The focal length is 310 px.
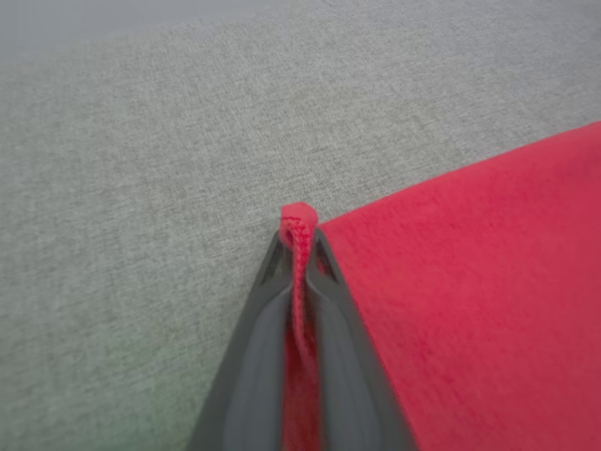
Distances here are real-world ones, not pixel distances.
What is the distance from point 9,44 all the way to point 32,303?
161 millimetres

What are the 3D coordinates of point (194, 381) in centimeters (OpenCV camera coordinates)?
(-3.0, 4.4, 8.7)

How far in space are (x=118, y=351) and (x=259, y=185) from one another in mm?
69

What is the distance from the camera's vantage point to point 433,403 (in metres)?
0.085

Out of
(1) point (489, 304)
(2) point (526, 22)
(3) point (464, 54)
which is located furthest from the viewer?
(2) point (526, 22)

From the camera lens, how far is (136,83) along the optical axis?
0.464 ft

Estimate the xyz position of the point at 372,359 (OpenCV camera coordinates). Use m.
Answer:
(0.015, 0.028, 0.064)

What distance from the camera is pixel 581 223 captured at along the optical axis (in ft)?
0.369

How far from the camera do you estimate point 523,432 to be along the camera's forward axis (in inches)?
3.22

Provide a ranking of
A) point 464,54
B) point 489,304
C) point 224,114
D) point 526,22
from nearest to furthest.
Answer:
point 489,304 → point 224,114 → point 464,54 → point 526,22

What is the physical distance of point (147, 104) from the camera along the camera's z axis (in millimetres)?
135

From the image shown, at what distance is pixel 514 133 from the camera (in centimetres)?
13.2

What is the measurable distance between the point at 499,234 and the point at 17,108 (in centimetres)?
20.9

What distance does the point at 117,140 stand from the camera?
12.5 cm

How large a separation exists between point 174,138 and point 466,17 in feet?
0.604

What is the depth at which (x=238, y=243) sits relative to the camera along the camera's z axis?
10.5 centimetres

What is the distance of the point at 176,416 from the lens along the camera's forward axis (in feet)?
0.274

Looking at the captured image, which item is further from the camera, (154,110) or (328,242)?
(154,110)

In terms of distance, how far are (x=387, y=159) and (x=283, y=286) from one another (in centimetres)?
7.2

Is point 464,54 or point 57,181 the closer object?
point 57,181

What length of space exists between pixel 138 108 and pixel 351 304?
124mm

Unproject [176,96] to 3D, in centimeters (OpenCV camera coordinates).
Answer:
(-5.6, -5.8, 13.7)
